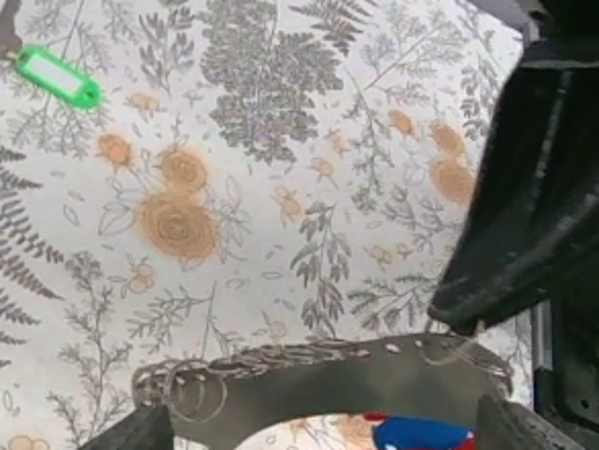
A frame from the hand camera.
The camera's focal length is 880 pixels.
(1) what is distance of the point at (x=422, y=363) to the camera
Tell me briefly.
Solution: The point at (x=422, y=363) is at a depth of 26 centimetres.
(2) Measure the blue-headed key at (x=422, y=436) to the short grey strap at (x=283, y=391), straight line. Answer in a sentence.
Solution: Between the blue-headed key at (x=422, y=436) and the short grey strap at (x=283, y=391), the distance is 5 centimetres.
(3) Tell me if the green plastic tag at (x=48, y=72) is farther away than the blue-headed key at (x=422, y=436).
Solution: Yes.
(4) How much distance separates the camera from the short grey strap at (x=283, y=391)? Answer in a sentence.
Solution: The distance from the camera to the short grey strap at (x=283, y=391) is 25 centimetres.
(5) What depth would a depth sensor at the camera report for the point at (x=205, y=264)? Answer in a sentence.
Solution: The z-distance from the camera to the point at (x=205, y=264) is 47 centimetres.
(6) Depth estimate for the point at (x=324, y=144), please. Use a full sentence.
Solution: The camera's distance to the point at (x=324, y=144) comes out to 58 centimetres.
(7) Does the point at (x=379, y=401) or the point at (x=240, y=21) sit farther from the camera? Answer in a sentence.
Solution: Depth comparison of the point at (x=379, y=401) and the point at (x=240, y=21): the farther is the point at (x=240, y=21).
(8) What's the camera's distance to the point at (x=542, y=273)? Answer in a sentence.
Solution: From the viewpoint of this photo, the point at (x=542, y=273) is 24 centimetres away.
